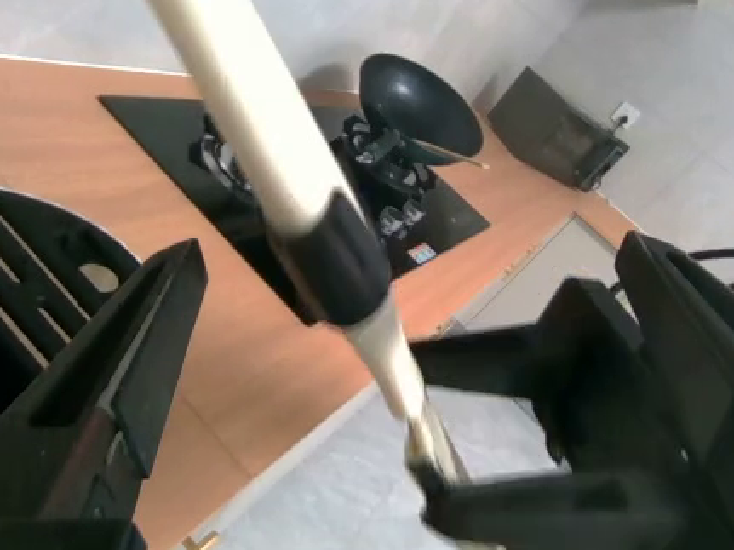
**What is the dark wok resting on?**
The black gas cooktop

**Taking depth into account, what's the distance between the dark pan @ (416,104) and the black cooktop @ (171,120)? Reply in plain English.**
Best guess: 45.3 cm.

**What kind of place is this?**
It is a kitchen with a wood-toned countertop.

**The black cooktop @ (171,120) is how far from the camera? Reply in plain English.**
Somewhere near 82.1 cm.

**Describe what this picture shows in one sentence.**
A pale stick-like object with a black band is seen close up between dark gripper fingers, above a wood-toned kitchen counter with a black gas cooktop and a dark wok.

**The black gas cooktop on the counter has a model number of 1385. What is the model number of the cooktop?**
1385

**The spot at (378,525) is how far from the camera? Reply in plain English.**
155.6 cm, roughly.

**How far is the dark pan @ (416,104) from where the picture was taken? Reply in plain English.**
It's roughly 104.7 cm from the lens.

